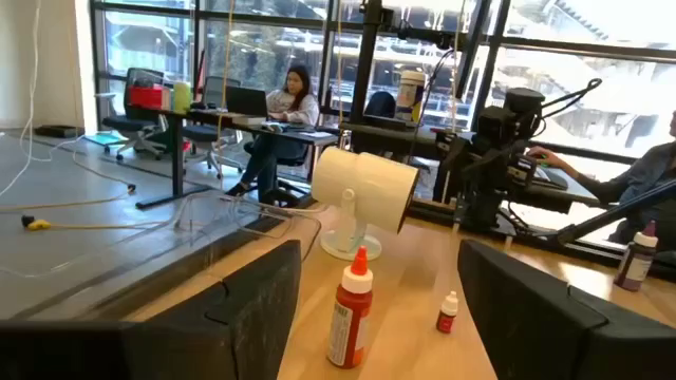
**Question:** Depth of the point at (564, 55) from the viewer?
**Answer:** 2.94 metres.

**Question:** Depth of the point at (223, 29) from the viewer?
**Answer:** 3.50 metres.

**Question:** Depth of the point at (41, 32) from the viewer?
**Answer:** 3.60 metres.

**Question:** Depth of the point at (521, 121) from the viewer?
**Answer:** 0.59 metres.

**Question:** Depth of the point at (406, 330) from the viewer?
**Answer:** 0.40 metres.

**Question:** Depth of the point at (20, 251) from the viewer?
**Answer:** 1.87 metres.

